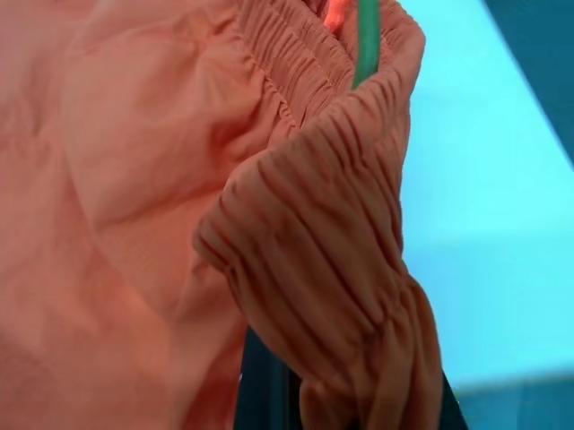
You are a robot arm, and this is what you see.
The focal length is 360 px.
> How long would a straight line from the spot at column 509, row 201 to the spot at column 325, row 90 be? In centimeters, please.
Looks like 20.0 centimeters.
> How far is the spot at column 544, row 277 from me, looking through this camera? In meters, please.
0.216 meters.
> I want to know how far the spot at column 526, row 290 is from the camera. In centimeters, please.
It's about 21.1 centimeters away.
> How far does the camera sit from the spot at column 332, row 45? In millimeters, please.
103 millimeters.
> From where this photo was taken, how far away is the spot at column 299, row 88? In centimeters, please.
Depth: 10.9 centimeters.
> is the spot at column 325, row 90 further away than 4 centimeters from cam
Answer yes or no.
Yes
